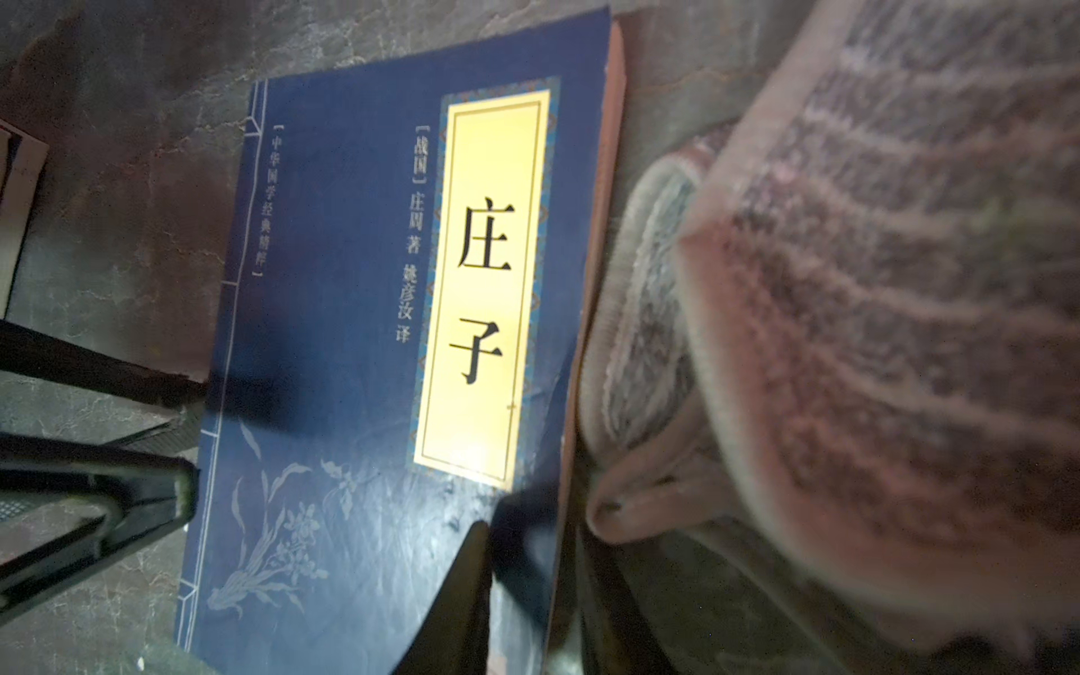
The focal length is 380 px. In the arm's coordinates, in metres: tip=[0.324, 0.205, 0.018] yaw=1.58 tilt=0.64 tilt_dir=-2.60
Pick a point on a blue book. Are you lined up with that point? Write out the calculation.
Blue book: pixel (425, 181)
Where the gripper would land, going straight down: (535, 549)
Gap right in the image: about -0.031 m
Gap up in the image: about 0.090 m
Image right, in the arm's axes = (cos(yaw), sin(yaw)) = (cos(1.58), sin(1.58)) = (-0.009, 1.000)
Image up, in the arm's axes = (-sin(yaw), cos(yaw)) = (-1.000, -0.009)
Move = gap right * image right + gap up * image up = -0.031 * (-0.009, 1.000) + 0.090 * (-1.000, -0.009) = (-0.090, -0.032) m
Target = tip + move = (0.324, 0.205) + (-0.090, -0.032) = (0.234, 0.173) m
Length of the move = sqrt((-0.090)^2 + (-0.032)^2) = 0.096 m
Lined up (within 0.02 m)? 0.096 >= 0.02, so no
